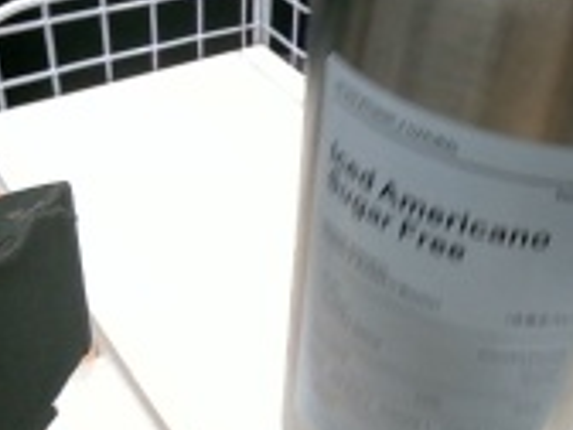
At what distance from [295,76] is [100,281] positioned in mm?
160

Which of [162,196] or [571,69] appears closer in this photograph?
[571,69]

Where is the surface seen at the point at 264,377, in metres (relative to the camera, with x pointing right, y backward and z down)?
(-0.006, -0.241, 0.050)

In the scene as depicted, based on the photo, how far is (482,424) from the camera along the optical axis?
0.158 metres

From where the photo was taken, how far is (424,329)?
0.473 ft

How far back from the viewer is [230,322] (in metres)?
0.257

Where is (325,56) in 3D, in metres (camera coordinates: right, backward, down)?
(0.007, -0.133, -0.029)

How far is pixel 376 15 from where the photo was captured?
0.115 meters

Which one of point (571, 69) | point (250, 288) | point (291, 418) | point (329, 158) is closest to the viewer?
point (571, 69)

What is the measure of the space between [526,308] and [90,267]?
0.180m

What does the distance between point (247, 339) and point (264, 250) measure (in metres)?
0.042

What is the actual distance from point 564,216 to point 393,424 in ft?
0.225

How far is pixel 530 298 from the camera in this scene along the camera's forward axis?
0.133 metres

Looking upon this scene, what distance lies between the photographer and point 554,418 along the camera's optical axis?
0.528 feet

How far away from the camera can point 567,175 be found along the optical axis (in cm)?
11.6

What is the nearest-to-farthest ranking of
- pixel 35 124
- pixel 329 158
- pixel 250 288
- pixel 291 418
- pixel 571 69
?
1. pixel 571 69
2. pixel 329 158
3. pixel 291 418
4. pixel 250 288
5. pixel 35 124

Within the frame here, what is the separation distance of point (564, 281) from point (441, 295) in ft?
0.073

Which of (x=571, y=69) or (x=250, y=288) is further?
(x=250, y=288)

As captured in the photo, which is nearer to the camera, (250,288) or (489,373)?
(489,373)

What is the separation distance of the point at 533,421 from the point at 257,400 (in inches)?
3.84

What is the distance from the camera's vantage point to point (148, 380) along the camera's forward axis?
240 millimetres

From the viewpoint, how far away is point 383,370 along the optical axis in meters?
0.157

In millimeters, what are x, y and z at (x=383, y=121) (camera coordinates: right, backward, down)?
(17, -124, -16)
